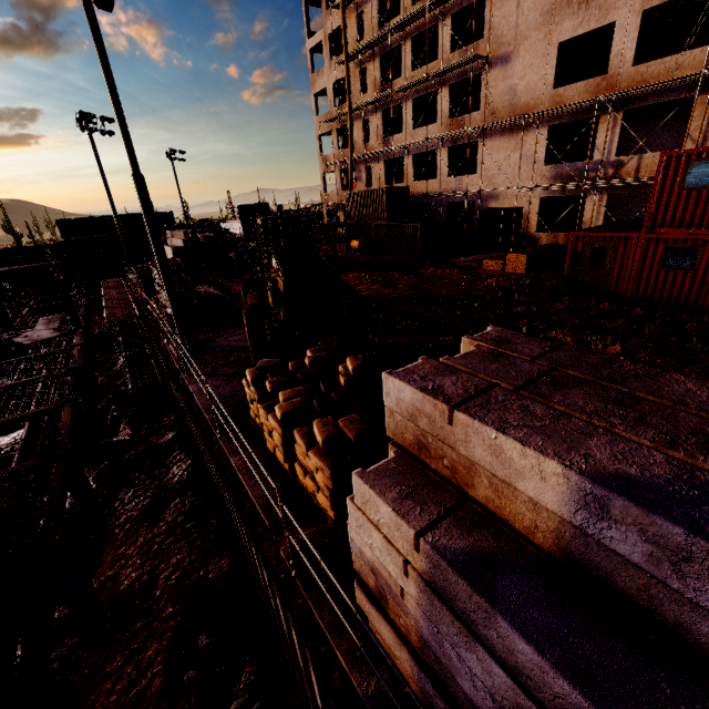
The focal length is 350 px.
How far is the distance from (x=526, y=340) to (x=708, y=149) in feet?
43.6

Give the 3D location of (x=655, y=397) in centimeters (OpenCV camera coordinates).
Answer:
(232, 33, 274)

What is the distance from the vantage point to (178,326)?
1255cm

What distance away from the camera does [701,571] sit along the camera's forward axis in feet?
5.54

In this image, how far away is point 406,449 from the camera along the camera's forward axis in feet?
11.7

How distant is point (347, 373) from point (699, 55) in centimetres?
2263

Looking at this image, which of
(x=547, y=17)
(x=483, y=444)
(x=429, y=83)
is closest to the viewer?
(x=483, y=444)

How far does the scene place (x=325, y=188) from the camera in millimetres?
44125

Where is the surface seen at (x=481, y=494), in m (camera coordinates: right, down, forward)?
(1.01, 1.12, 2.84)

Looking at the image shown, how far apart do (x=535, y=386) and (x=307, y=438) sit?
12.0 ft

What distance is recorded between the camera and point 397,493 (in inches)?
120

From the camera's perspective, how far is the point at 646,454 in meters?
2.19

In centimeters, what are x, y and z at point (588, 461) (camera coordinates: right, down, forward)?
(144, 65, 217)

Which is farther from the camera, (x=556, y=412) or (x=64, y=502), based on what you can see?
(x=64, y=502)

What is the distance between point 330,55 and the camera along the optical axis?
36.1 m

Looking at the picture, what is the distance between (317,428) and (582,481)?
4.01 metres

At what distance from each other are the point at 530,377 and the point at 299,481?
4.49 metres

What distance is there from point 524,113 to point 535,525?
2774cm

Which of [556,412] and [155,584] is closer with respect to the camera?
[556,412]

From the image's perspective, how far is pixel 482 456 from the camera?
2682mm

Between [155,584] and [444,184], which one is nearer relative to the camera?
[155,584]

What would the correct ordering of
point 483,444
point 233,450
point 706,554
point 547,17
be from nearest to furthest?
point 706,554 < point 483,444 < point 233,450 < point 547,17

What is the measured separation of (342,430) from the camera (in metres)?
5.57
